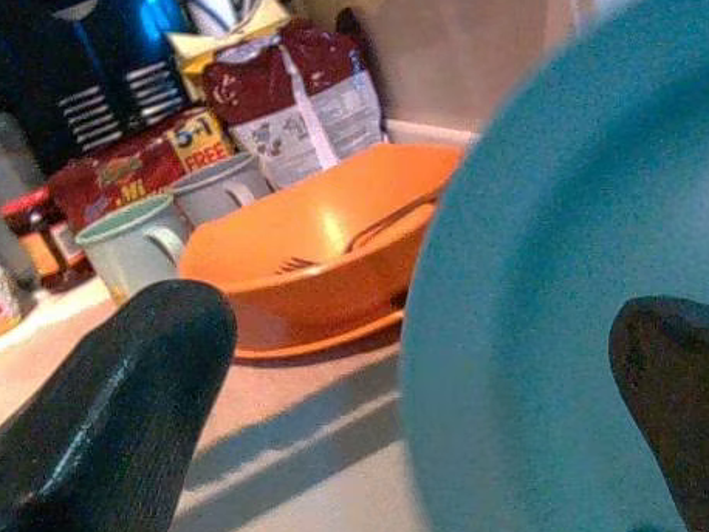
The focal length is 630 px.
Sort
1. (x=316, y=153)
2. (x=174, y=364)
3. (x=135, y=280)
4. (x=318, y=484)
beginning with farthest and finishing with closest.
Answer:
(x=316, y=153), (x=135, y=280), (x=318, y=484), (x=174, y=364)

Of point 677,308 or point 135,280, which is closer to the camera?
point 677,308

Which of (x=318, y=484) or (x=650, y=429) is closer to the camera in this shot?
(x=650, y=429)

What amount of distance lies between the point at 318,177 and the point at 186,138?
0.214m

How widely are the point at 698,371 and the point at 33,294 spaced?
726mm

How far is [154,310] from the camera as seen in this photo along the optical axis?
83 mm

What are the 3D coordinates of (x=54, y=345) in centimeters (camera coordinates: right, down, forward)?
(-25.2, 6.7, 53.8)

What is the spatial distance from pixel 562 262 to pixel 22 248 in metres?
0.647

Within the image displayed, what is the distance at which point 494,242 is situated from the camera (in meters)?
0.153

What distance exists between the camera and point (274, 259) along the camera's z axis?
0.430 metres

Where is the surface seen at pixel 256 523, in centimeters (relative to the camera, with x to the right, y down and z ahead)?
(-4.1, 10.7, 26.4)

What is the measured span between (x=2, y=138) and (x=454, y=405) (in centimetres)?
68.3

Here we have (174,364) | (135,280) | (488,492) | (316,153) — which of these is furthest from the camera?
(316,153)

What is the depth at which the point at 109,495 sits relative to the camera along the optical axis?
2.61 inches

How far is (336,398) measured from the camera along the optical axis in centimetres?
31.2

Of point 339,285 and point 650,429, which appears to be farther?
point 339,285

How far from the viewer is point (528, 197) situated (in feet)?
0.500

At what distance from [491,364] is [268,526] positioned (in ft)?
0.504

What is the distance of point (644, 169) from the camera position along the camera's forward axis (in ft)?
0.487

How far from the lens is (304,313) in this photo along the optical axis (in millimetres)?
317

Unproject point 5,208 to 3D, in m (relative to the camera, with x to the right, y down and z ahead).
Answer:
(-0.355, -0.059, 0.650)

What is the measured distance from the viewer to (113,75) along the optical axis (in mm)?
787

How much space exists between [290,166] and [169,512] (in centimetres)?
56.8
